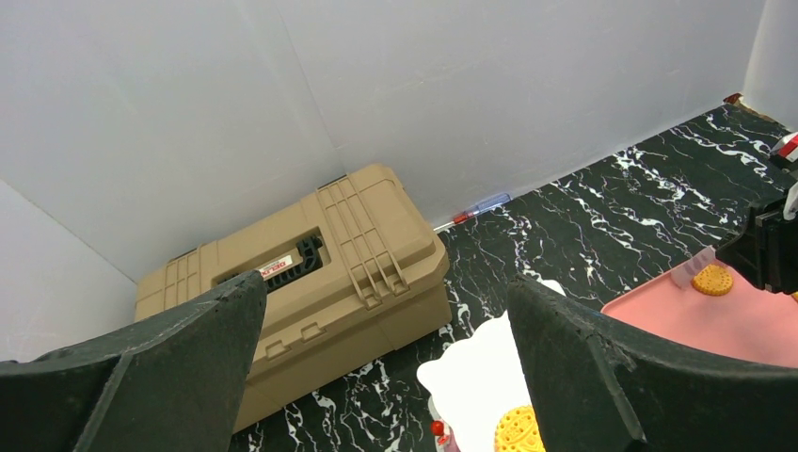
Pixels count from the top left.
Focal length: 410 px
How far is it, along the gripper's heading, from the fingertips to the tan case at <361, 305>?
About 16.8 cm, forward only.
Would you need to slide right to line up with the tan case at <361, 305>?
No.
